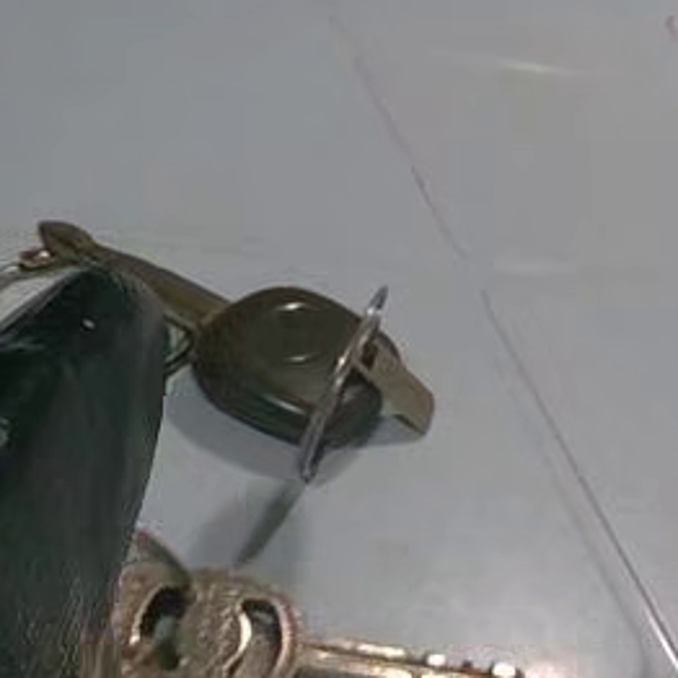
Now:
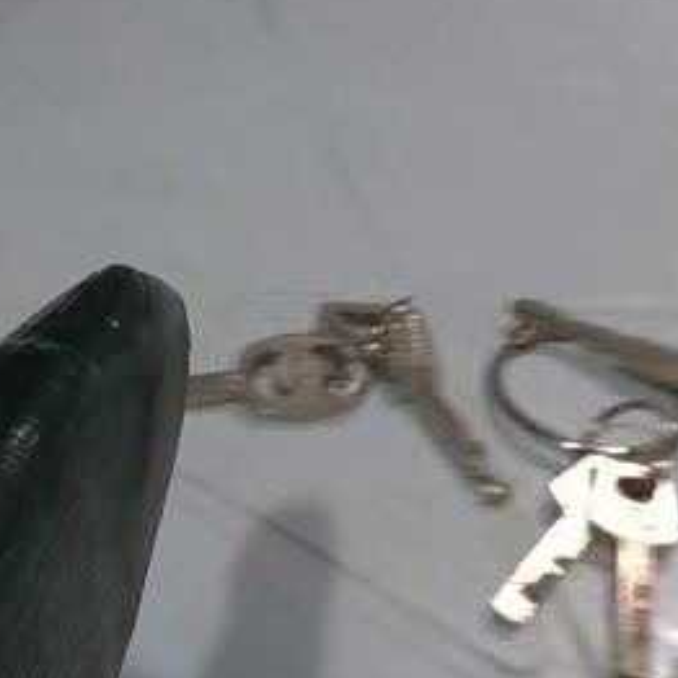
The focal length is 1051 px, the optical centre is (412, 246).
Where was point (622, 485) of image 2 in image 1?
hidden
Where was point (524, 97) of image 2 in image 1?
[205, 35]
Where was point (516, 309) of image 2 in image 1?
[41, 230]
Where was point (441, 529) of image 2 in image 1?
out of view
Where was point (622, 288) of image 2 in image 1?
[191, 224]
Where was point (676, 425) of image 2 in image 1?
hidden
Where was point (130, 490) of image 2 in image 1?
on the gripper
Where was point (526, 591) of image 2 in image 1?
out of view
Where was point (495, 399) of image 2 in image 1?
out of view
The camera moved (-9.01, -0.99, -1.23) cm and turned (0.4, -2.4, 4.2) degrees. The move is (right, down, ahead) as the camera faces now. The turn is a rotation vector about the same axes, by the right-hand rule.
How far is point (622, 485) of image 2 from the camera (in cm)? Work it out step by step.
Same point in image 1: hidden, so can't triangulate
Depth by eye ~ 19.4 cm
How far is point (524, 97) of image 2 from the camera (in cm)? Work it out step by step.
Same point in image 1: (205, 35)
Lens distortion: small
Without the rotation = (205, 35) rotated by (-0.4, 2.4, -4.2) degrees = (236, 58)
Parallax in x = 236 - 524 = -288 px
Pixels from centre = 236 - 412 = -176 px
Depth = (focal length * move right - pixels from centre * move ahead) / parallax = (1051 * (-9.01) - (-176) * (-1.23)) / (-288) = (-9469.51 - 216.48) / (-288) = -9685.99 / (-288) = 33.6 cm
